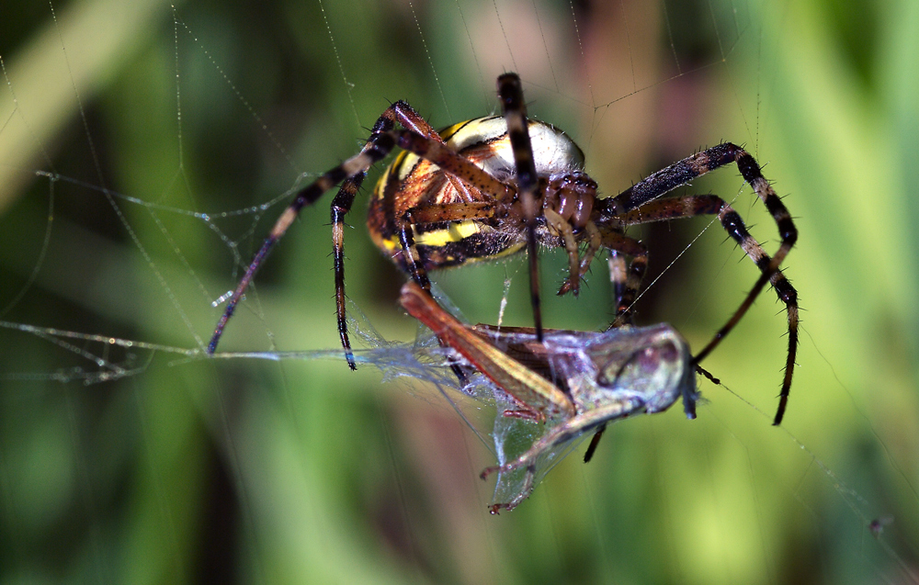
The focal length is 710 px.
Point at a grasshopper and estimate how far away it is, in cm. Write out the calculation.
Location: (565, 376)
Edges: (405, 309), (697, 395)
Span in the image = sqrt((697 - 405)**2 + (395 - 309)**2) = 304 px
Real span ~ 1.3 cm
Distance from the camera = focal length * real span / span in the image = 710 * 1.3 / 304 = 3.0 cm
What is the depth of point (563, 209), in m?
0.040
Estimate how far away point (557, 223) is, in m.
0.039
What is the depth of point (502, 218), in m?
0.039
